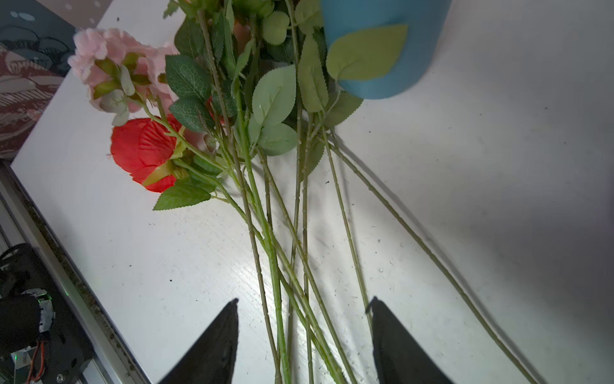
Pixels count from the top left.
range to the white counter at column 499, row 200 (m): 0.182
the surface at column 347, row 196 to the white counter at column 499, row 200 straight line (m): 0.127
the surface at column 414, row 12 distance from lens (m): 0.132
